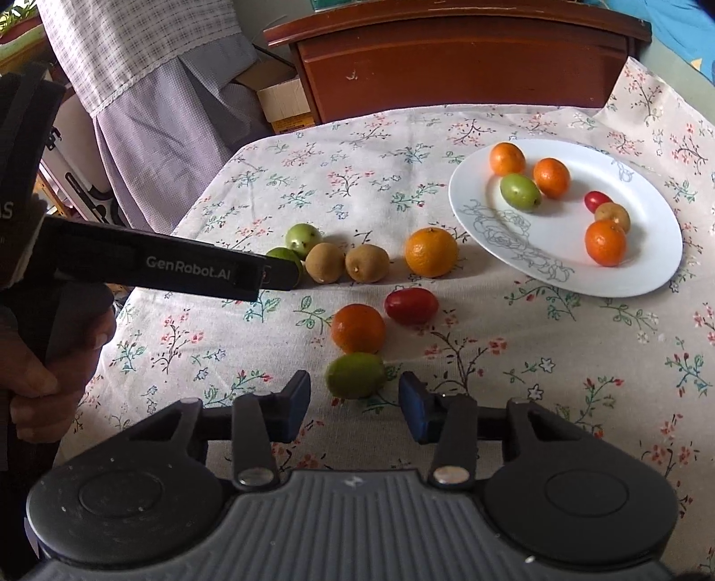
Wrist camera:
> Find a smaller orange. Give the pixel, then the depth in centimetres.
(357, 328), 17.5 cm
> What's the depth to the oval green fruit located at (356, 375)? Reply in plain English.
That's 16.3 cm.
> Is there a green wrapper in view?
No
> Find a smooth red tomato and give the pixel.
(411, 305)
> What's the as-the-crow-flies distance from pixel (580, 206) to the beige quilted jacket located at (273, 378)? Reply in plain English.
No beige quilted jacket in view, so I can't say.
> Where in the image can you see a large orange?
(431, 252)
